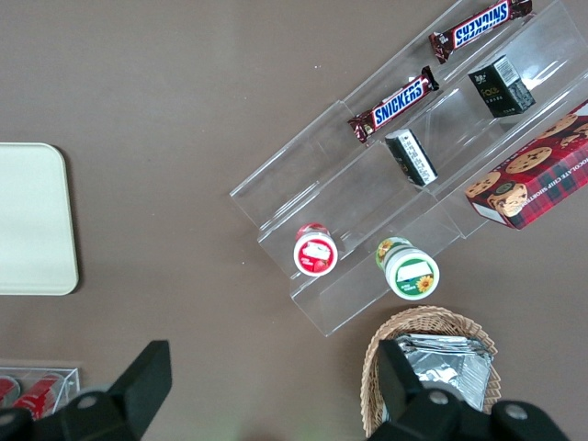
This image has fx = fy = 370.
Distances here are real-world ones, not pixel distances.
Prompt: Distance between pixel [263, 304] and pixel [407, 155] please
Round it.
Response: 14 inches

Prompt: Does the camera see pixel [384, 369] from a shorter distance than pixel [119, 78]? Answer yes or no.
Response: yes

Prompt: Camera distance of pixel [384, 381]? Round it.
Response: 5 inches

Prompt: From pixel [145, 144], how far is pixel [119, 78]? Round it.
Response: 4 inches

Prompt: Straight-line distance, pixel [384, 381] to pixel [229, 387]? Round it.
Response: 23 inches

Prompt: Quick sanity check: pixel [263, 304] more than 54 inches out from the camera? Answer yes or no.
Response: no

